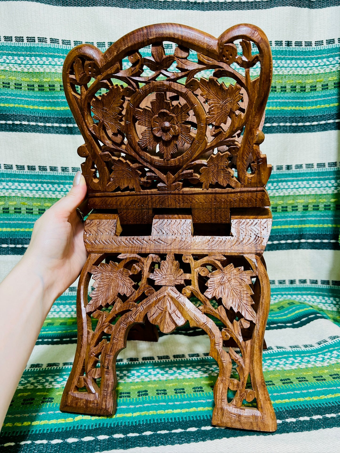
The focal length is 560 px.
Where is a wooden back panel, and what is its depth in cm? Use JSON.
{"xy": [173, 121], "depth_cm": 51.0}
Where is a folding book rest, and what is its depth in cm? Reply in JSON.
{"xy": [174, 207], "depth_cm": 54.4}
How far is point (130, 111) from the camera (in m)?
0.513
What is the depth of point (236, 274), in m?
0.527
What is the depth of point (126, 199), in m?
0.547
